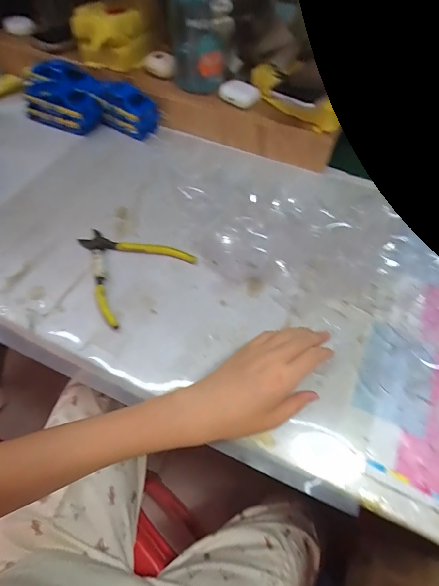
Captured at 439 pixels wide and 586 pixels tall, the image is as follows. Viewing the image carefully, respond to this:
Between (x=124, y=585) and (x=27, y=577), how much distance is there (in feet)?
0.343

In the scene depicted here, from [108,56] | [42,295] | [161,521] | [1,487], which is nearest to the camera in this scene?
[1,487]

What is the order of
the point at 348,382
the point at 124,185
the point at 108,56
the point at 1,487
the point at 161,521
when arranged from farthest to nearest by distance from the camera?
the point at 161,521 > the point at 108,56 > the point at 124,185 > the point at 348,382 > the point at 1,487

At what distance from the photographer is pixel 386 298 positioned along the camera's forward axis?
1.265ft

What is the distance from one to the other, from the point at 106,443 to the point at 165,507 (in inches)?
27.58

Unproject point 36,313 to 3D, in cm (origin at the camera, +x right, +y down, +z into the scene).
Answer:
(-20.9, 2.3, 36.6)

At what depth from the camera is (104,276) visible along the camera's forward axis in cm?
39.1

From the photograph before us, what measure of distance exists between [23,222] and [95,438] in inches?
12.98

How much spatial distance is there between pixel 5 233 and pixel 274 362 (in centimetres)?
39.7

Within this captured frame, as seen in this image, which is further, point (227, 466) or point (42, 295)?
point (227, 466)

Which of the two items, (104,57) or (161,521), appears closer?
(104,57)

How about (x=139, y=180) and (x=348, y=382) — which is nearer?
(x=348, y=382)

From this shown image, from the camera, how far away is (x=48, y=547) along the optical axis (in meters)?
0.392

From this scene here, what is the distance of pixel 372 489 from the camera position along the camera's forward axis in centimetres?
28.4

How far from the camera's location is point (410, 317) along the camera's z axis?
37.6 cm

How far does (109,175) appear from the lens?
19.90 inches

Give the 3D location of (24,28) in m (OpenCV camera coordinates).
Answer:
(-0.395, -0.536, 0.653)

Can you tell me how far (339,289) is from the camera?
1.280 feet

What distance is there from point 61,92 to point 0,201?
23.8 centimetres

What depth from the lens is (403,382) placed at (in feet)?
1.100

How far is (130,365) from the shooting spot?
34.2 cm

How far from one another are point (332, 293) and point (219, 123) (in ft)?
1.170

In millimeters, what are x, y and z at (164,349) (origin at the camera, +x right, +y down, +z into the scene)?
(-60, 61, 349)
